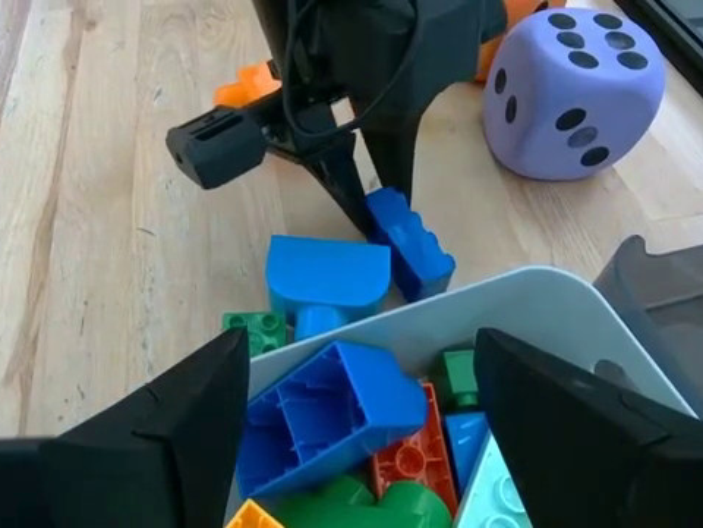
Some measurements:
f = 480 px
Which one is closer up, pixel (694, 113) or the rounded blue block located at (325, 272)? rounded blue block located at (325, 272)
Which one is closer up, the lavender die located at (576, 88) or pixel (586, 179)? lavender die located at (576, 88)
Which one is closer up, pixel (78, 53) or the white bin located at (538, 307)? white bin located at (538, 307)
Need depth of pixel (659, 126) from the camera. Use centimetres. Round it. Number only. 37
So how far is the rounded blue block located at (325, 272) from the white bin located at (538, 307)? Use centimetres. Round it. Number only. 10
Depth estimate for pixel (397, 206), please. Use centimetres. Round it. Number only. 26
